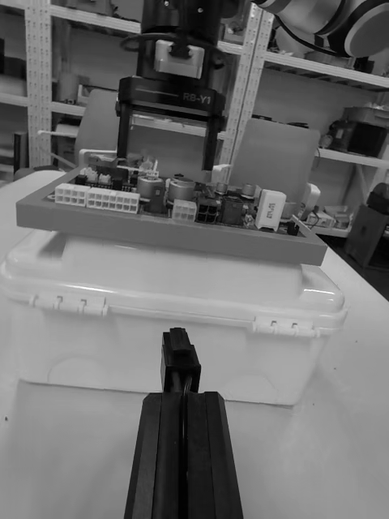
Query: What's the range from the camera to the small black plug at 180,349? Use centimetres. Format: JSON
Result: {"result_cm": 12.3}
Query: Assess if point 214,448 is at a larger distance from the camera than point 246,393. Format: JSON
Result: {"result": false}
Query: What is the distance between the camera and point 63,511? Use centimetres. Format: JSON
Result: {"result_cm": 17.5}
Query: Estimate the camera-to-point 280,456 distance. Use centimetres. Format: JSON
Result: {"result_cm": 22.9}
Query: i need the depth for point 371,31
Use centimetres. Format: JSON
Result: {"result_cm": 40.7}
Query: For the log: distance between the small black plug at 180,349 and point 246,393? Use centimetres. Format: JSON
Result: {"result_cm": 17.6}
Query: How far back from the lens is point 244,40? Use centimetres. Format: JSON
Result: {"result_cm": 230.6}
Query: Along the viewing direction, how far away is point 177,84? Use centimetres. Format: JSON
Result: {"result_cm": 32.7}
